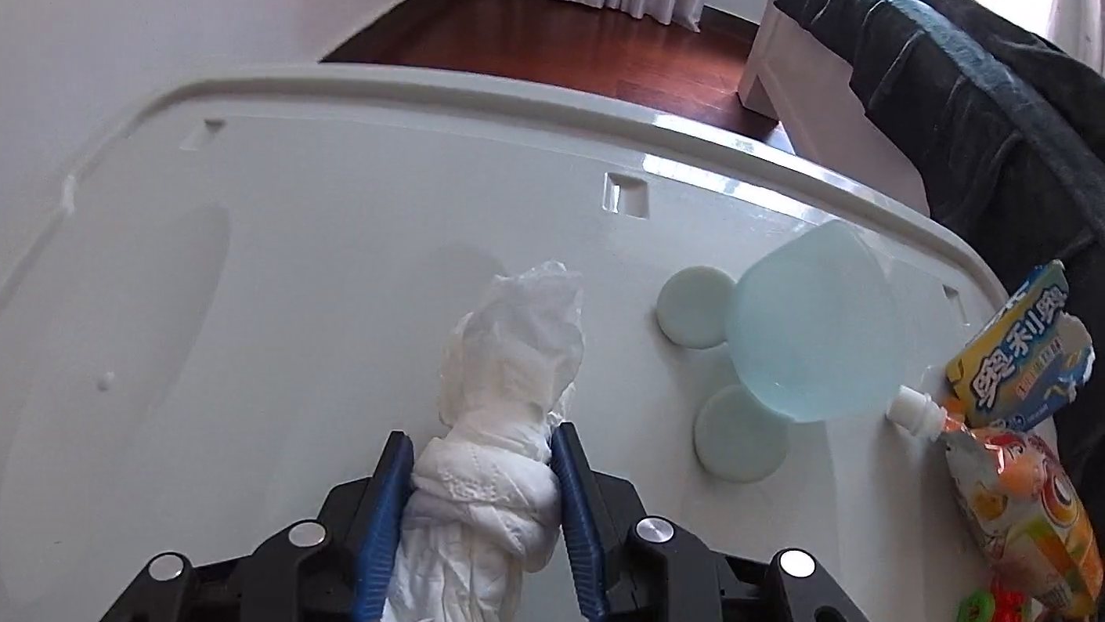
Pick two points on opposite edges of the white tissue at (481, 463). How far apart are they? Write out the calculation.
Physical size ≈ 3.0 cm
Edges: (422, 450), (555, 480)
Apparent size = √((555 - 422)² + (480 - 450)²) = 136 px
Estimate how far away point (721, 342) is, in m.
0.149
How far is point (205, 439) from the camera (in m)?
0.130
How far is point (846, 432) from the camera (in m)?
0.142
